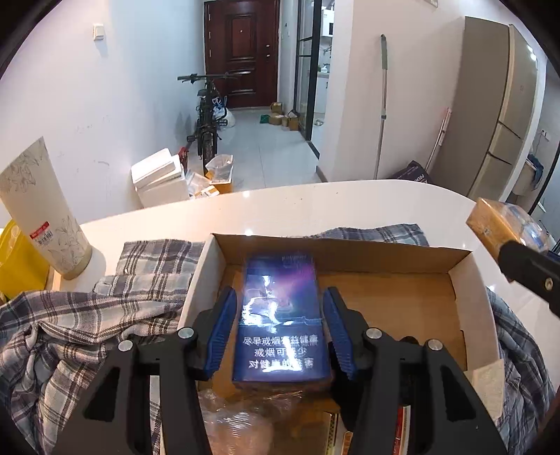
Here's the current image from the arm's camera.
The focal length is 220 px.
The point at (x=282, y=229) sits 242 mm from the camera.
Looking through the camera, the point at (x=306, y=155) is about 2005 mm away.
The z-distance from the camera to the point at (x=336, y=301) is 98 mm.
